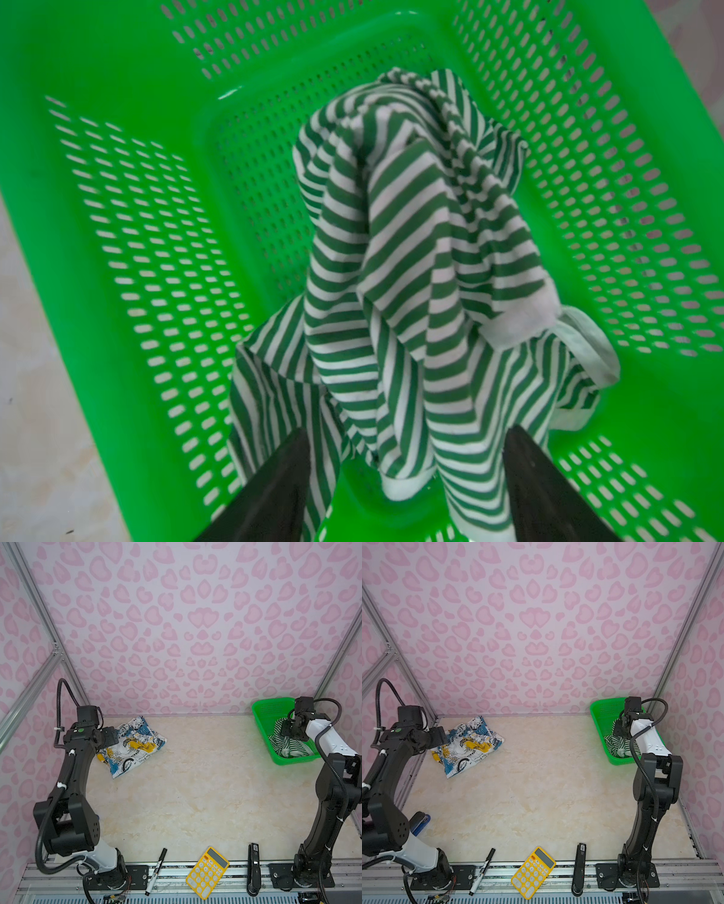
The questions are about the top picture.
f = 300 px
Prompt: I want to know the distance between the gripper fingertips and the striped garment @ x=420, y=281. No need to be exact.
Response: About 5cm.

